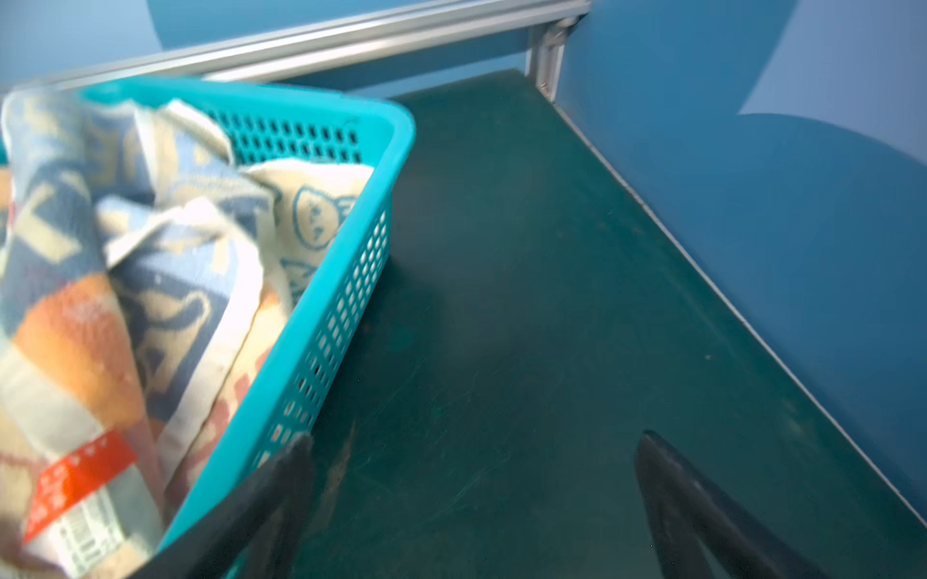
[request] Under 0.2 meters from my fingertips to the teal perforated plastic basket @ (301, 98)? Reply YES or NO.
[reply] NO
[request] How far should you strafe to line up with the crumpled rabbit-printed towels @ (166, 281), in meters? A rough figure will do. Tell me briefly.
[reply] Maybe 0.15 meters to the left.
[request] How much further along its pointing direction must the tool tip go to reach the level of the crumpled rabbit-printed towels @ (166, 281), in meters? A rough figure will do. Tell me briefly.
[reply] Roughly 0.08 meters ahead of the tips.
